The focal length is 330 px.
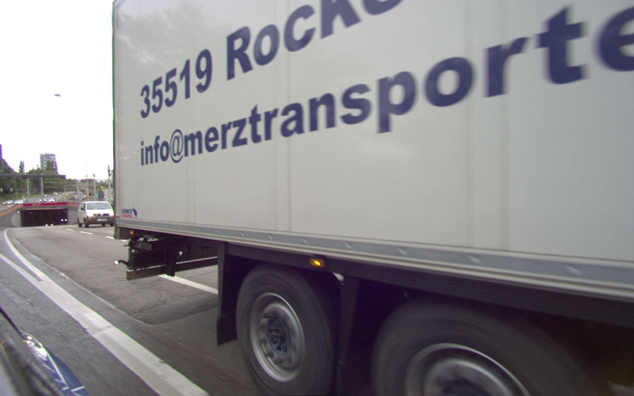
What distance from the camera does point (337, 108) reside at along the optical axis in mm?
1819

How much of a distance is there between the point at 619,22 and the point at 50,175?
161 feet

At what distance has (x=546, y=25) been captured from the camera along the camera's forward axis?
1.18 meters

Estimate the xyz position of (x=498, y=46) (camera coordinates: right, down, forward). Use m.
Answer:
(0.72, -0.56, 1.27)

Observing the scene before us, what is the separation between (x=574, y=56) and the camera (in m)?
1.12

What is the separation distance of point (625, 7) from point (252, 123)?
1769 mm

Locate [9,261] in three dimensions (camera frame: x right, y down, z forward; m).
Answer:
(-7.79, 1.62, 8.47)

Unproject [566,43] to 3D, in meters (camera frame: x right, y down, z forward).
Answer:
(0.89, -0.52, 1.15)

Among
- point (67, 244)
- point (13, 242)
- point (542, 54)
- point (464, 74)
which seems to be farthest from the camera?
point (13, 242)

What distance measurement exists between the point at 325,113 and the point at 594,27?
3.45 ft

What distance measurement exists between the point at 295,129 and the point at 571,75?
1.41 m

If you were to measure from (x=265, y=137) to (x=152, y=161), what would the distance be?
1.80m

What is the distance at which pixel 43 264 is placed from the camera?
785 centimetres

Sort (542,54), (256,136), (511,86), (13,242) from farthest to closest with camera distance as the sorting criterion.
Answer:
(13,242), (256,136), (511,86), (542,54)

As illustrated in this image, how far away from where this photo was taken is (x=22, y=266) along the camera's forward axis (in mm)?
7688

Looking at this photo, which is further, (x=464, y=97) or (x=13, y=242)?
(x=13, y=242)

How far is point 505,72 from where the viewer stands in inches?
49.3

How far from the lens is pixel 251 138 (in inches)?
85.3

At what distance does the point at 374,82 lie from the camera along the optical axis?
5.15 feet

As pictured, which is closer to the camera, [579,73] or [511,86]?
[579,73]

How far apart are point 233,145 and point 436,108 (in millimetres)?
1596

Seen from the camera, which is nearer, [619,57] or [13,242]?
[619,57]

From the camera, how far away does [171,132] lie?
3.21 meters
